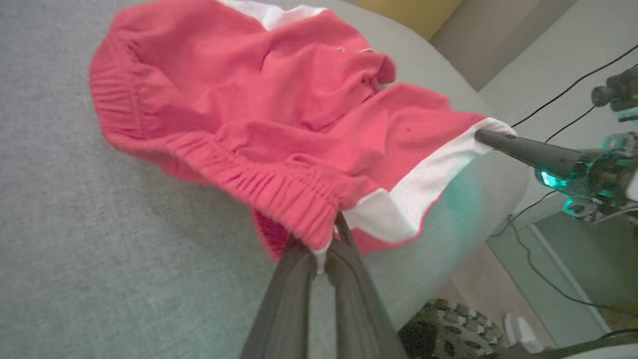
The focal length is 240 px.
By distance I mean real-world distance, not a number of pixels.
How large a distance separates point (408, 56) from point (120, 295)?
553mm

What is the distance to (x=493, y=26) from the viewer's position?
2.431 ft

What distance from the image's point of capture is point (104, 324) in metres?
0.099

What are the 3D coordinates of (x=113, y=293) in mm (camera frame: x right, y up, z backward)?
(-92, -46, -105)

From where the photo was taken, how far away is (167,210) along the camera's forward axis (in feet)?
0.423

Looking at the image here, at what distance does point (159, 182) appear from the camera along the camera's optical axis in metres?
0.132

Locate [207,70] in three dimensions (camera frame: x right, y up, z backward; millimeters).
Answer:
(-78, 84, -167)

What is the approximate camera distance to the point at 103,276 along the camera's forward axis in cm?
10.5

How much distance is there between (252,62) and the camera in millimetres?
186

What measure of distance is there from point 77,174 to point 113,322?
0.239ft

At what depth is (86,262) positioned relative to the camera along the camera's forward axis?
0.341ft

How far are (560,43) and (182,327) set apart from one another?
1.272 m

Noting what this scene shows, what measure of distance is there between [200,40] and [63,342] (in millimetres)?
190

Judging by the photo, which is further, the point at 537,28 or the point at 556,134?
the point at 556,134

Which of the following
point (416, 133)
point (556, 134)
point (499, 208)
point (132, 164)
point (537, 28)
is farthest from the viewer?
point (556, 134)

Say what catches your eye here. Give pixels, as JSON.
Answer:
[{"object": "white band", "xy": [436, 175]}]

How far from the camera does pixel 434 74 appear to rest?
0.502 metres

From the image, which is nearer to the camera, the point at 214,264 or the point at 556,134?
the point at 214,264
